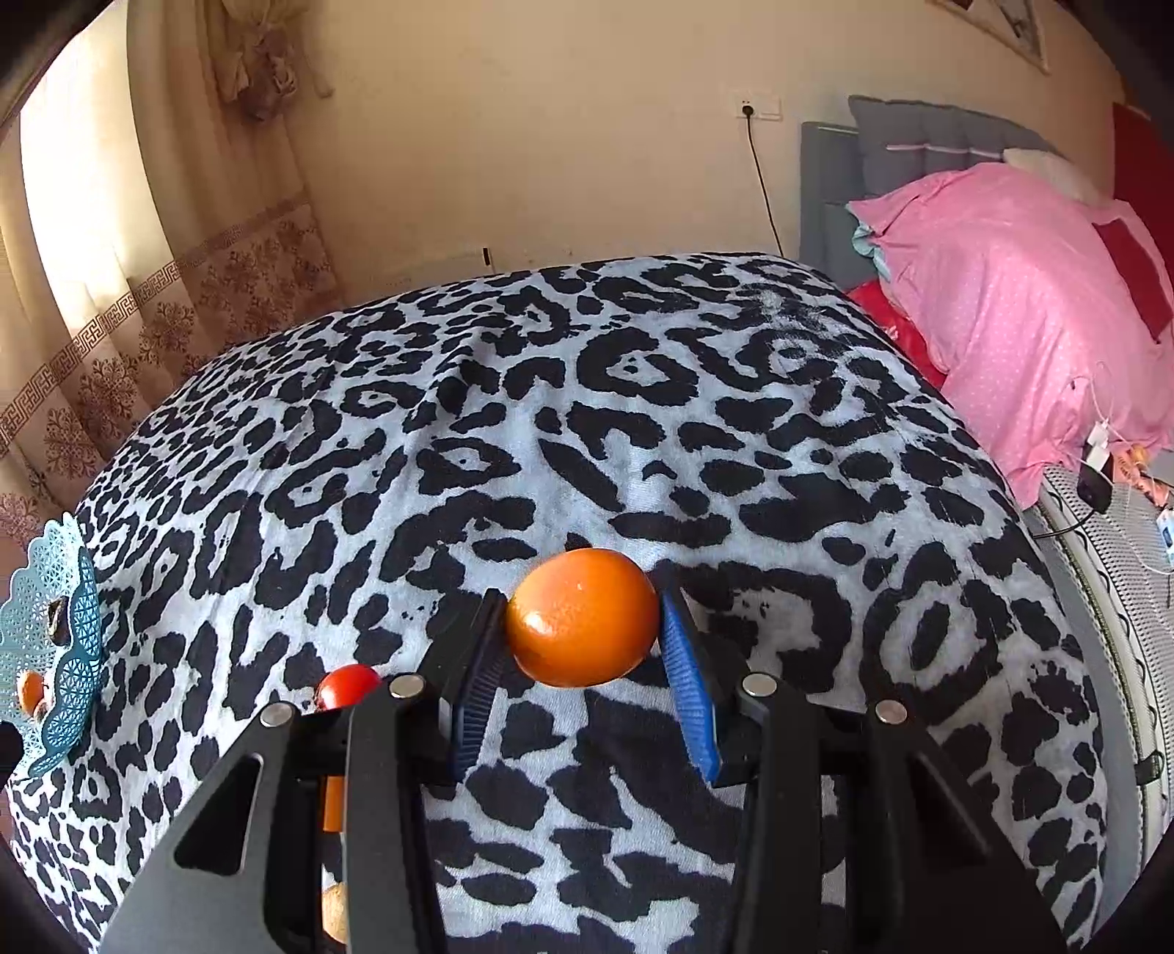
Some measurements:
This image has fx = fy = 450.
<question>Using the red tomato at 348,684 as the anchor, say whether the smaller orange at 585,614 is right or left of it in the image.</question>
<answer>Right.</answer>
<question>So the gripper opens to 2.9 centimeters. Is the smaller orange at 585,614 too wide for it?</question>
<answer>Yes.</answer>
